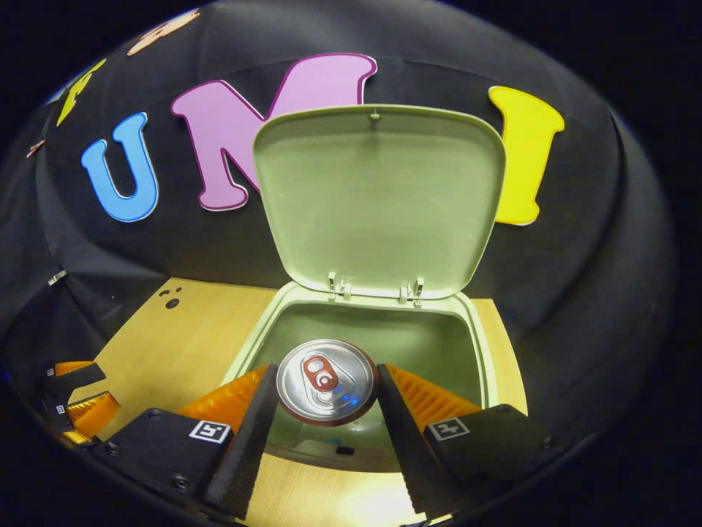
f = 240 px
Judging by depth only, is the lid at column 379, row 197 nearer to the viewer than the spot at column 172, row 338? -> Yes.
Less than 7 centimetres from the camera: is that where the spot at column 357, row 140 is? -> No.
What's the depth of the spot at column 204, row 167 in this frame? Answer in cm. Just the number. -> 32.4
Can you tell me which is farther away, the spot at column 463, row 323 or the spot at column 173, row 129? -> spot at column 173, row 129
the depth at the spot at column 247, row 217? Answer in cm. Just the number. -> 41.1
